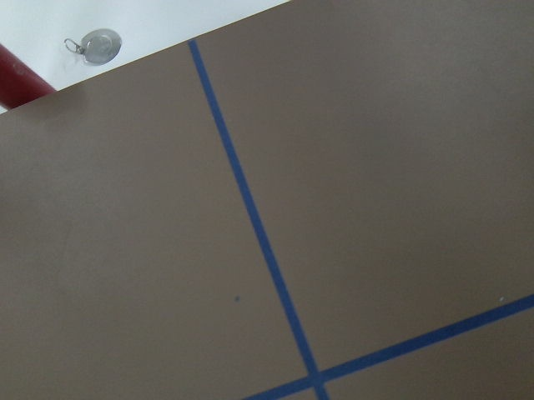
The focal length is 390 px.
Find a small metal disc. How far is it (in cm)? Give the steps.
Pixel: (101, 47)
Edge pixels: (78, 54), (121, 40)
Size in the image = sqrt((121 - 78)^2 + (54 - 40)^2) = 45 px
Real size ≈ 7.0 cm
Depth = focal length * real size / size in the image = 390 * 7.0 / 45 = 60.7 cm
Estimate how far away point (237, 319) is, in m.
0.37
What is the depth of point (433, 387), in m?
0.33
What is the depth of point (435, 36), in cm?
42.4
